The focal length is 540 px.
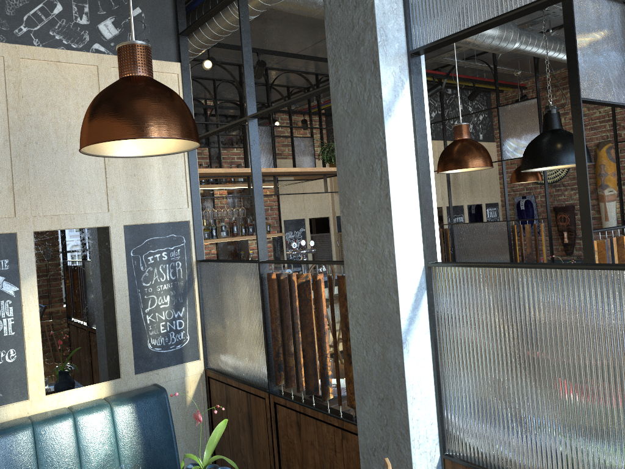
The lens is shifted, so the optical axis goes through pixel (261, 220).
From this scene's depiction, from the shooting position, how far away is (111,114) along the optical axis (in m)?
1.50

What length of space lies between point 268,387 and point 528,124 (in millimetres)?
4592

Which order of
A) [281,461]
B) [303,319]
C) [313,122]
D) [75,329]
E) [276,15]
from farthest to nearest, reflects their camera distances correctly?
[313,122] → [276,15] → [75,329] → [281,461] → [303,319]

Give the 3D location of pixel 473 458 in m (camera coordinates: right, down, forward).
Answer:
(0.63, 0.71, 1.59)

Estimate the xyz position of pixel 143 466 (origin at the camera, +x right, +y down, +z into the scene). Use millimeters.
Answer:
(-543, 1138, 2494)

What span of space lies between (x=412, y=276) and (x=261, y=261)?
91cm

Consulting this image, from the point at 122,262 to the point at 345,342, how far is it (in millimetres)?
1267

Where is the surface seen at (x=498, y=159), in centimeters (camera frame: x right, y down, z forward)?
(346, -89, 783)

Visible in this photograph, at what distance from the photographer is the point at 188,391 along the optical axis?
292 cm

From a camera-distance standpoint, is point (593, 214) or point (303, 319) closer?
point (303, 319)

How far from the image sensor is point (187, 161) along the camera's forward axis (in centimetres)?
298

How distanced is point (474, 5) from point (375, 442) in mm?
1349

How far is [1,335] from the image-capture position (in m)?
2.42

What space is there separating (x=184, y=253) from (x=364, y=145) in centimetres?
151

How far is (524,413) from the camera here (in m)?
1.45

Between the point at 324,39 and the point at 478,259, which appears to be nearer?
the point at 324,39

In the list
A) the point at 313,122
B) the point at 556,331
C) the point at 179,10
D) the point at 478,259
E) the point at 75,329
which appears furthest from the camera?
the point at 313,122

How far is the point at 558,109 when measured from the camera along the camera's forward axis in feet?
14.3

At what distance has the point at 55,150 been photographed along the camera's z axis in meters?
2.59

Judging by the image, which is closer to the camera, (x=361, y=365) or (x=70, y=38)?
(x=361, y=365)

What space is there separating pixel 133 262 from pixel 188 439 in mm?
1006

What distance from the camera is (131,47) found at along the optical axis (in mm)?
1612

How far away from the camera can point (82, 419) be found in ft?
7.93
